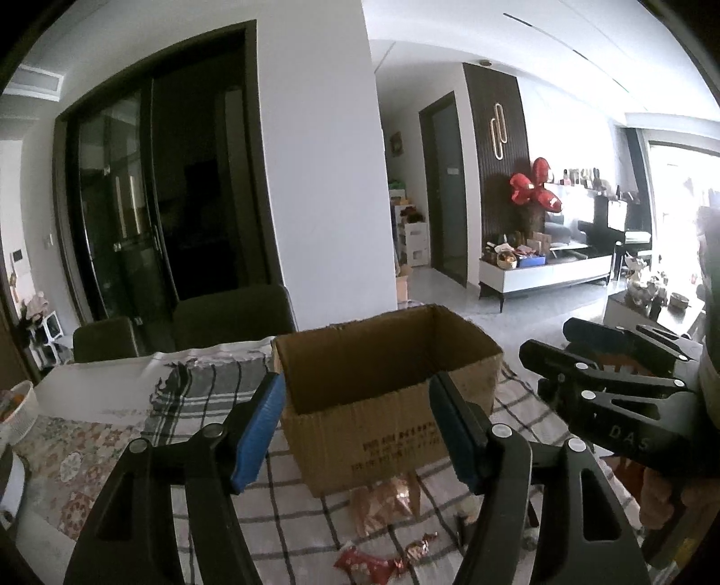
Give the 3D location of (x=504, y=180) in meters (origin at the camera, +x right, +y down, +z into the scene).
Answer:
(1.351, -1.150, 2.091)

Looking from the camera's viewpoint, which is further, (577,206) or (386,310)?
(577,206)

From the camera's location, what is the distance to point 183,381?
0.50 m

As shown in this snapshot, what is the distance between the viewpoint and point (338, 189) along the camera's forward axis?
1.26 m

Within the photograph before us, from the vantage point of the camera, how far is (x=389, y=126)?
12.168 ft

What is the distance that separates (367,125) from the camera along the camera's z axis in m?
1.16

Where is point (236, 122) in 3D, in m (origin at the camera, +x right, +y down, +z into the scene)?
(-0.645, -0.984, 1.143)

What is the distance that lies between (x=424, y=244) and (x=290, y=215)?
2.56 meters

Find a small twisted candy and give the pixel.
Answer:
[421,542]

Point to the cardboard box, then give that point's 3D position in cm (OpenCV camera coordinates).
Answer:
[387, 396], at (2.6, 7.5, 22.1)

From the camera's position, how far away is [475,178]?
2146mm

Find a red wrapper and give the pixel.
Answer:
[360, 563]

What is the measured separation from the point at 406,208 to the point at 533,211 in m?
1.86

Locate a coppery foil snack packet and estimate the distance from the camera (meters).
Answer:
(387, 502), 0.226 meters

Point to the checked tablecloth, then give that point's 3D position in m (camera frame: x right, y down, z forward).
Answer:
(189,396), at (-0.329, 0.178, 0.453)

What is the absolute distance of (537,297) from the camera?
7.695 feet

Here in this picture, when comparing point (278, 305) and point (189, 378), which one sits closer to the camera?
point (189, 378)

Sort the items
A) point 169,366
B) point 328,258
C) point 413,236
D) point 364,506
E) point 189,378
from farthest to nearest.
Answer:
point 413,236
point 328,258
point 169,366
point 189,378
point 364,506

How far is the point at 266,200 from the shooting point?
1.21m

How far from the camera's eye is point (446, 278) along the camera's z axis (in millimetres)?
3085

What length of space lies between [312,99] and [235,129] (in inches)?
17.93

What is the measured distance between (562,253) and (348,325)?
2.98 meters
